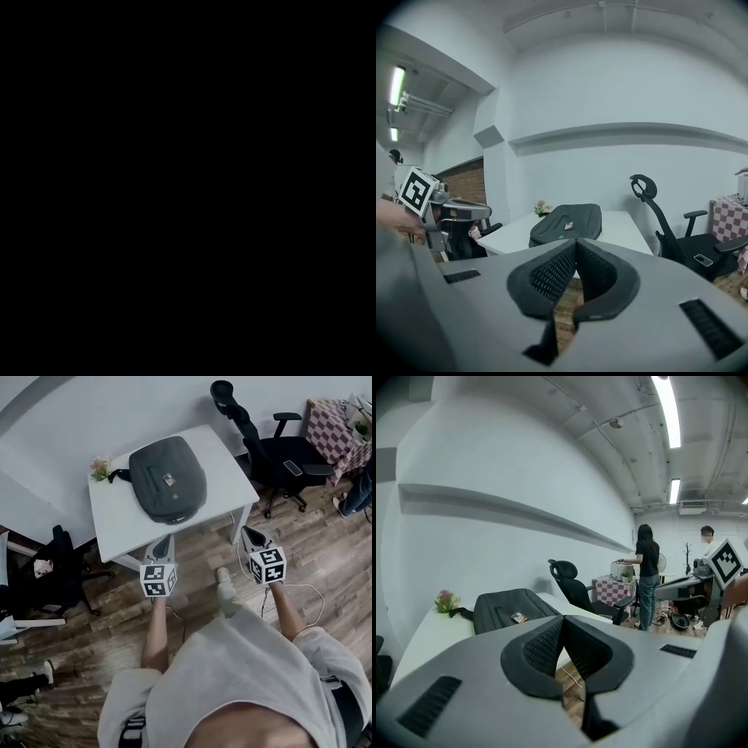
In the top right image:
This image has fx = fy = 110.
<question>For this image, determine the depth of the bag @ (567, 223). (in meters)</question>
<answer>0.590 m or so.</answer>
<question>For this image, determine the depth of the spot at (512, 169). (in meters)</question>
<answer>1.198 m or so.</answer>
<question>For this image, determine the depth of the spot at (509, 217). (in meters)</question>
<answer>1.137 m or so.</answer>
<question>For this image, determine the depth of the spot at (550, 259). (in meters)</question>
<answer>0.066 m or so.</answer>
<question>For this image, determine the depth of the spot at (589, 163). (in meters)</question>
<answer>1.010 m or so.</answer>
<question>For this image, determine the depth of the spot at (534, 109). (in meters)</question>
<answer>0.981 m or so.</answer>
